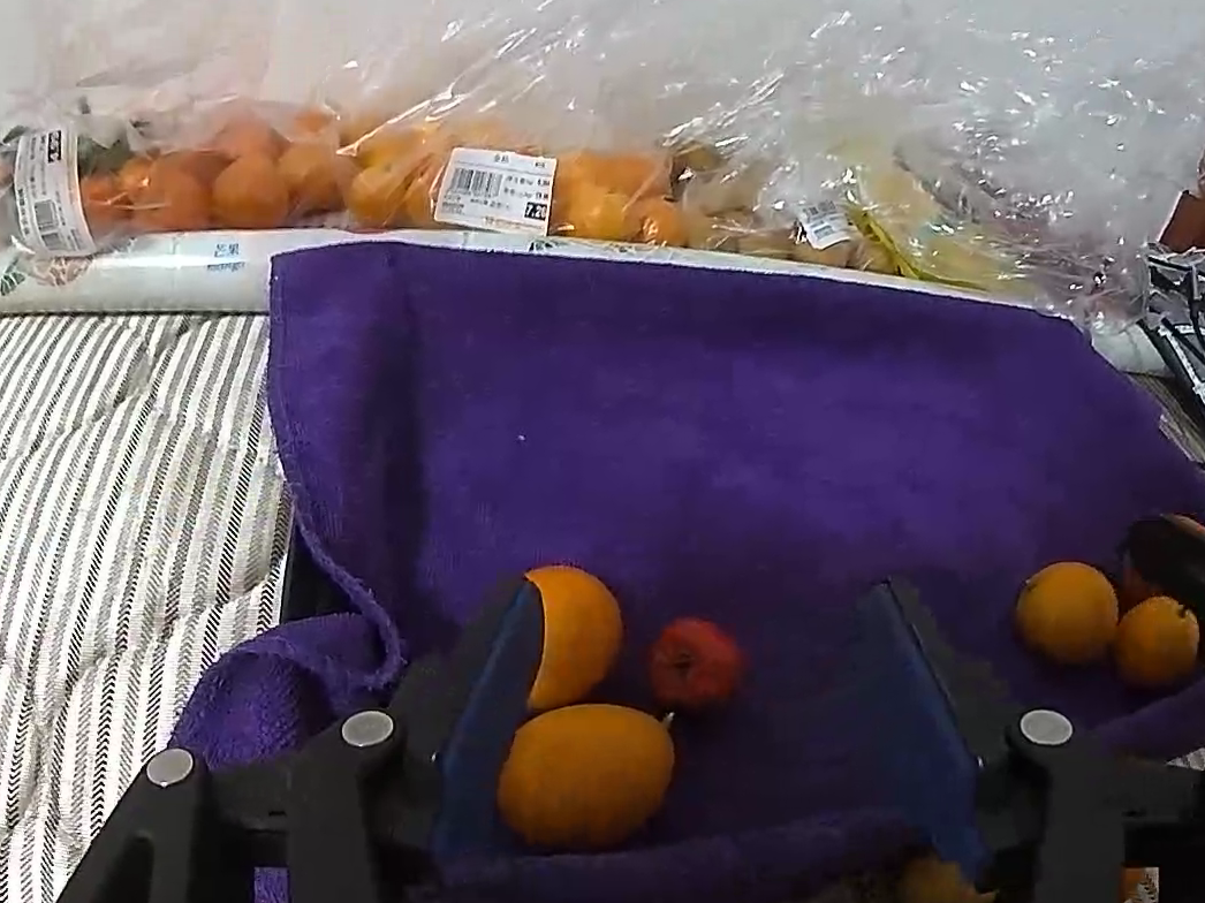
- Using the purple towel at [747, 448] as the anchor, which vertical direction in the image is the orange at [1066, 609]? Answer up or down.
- Down
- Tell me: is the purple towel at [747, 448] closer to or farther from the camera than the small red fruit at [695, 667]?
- Farther
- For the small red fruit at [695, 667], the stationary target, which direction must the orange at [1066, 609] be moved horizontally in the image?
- Left
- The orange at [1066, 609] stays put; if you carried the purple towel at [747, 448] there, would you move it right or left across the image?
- Right
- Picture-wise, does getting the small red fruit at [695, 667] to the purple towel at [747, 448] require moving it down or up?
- Up
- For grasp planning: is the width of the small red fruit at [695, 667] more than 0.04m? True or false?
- False
